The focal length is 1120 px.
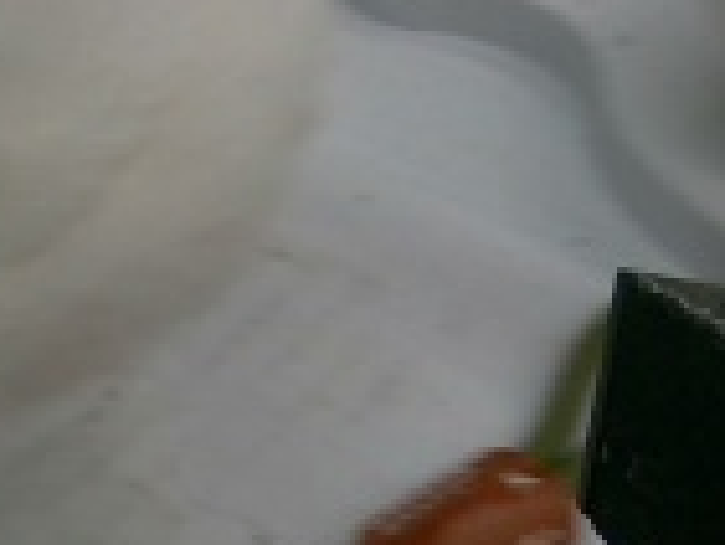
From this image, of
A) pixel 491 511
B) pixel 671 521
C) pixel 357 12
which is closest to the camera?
pixel 671 521

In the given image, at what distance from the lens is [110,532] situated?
0.20 m

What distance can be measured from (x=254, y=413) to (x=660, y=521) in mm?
124

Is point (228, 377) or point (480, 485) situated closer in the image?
point (480, 485)

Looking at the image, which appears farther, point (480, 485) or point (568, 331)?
point (568, 331)

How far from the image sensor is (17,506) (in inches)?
7.96

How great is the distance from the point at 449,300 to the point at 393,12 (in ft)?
0.39

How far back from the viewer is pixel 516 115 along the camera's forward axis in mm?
303

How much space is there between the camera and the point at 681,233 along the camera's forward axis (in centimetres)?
25.7

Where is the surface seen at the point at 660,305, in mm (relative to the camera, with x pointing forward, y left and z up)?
(109, -26, -3)

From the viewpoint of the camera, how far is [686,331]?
4.16 inches

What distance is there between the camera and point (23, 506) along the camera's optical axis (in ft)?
0.66

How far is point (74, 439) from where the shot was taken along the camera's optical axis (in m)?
0.22

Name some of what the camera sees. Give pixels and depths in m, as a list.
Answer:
- orange tag (465, 542): 0.185 m

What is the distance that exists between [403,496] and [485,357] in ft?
0.13

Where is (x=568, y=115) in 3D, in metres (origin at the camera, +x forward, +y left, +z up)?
(0.302, -0.049, 0.038)

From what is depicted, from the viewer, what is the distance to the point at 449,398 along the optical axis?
22.7 cm
